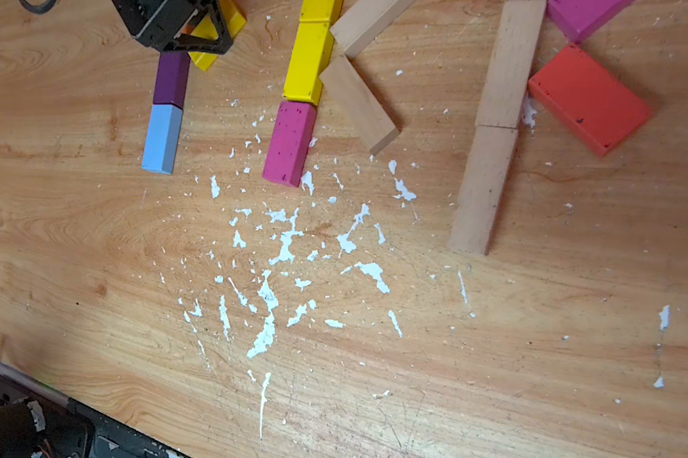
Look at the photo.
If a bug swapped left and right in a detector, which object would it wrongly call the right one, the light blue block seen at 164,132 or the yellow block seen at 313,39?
the light blue block
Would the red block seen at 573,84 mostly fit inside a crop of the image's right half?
yes
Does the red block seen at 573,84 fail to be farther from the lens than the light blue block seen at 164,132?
yes
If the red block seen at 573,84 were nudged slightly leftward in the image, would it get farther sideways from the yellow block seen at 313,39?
no
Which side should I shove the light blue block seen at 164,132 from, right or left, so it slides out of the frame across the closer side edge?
right
